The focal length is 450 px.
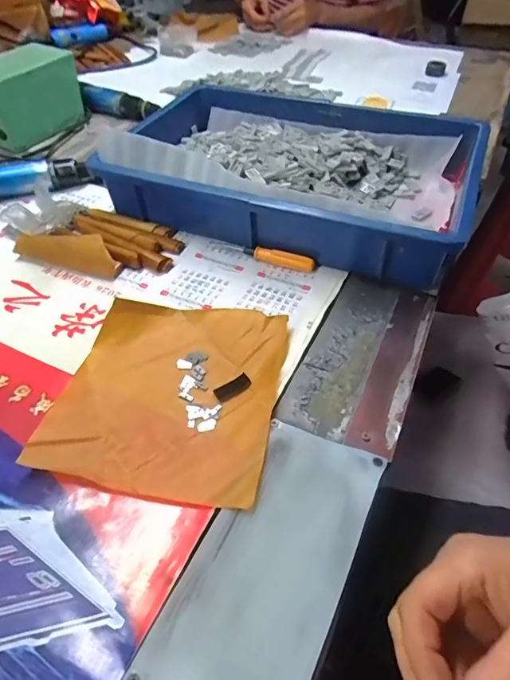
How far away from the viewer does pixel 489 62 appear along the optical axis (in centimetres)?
99.0

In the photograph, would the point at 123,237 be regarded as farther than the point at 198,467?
Yes

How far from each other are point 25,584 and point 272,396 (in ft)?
0.714

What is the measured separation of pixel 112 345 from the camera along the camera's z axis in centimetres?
42.3

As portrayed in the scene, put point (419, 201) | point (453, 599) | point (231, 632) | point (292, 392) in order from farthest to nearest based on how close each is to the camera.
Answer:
point (419, 201)
point (292, 392)
point (231, 632)
point (453, 599)

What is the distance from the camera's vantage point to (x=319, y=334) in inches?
17.06

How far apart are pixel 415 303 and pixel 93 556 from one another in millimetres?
368

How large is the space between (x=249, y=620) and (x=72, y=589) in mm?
116

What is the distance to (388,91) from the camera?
1.061 m

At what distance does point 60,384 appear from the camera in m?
0.405

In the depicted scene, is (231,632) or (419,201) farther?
(419,201)

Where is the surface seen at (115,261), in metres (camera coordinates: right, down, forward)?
(-0.155, -0.088, 0.500)

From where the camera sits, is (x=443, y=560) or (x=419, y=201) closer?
(x=443, y=560)

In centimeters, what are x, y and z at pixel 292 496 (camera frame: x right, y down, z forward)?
(2.6, 11.1, 31.7)

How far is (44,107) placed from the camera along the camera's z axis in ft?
2.396

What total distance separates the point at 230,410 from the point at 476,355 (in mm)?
937

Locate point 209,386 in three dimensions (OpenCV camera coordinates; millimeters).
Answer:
(-40, 41, 394)

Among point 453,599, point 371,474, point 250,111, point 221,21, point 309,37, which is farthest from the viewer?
point 221,21

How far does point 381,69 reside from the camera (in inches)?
41.59

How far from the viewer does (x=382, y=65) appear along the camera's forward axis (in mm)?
1054

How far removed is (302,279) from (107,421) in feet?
0.825

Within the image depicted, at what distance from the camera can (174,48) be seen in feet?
3.507

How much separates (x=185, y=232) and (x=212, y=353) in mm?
204
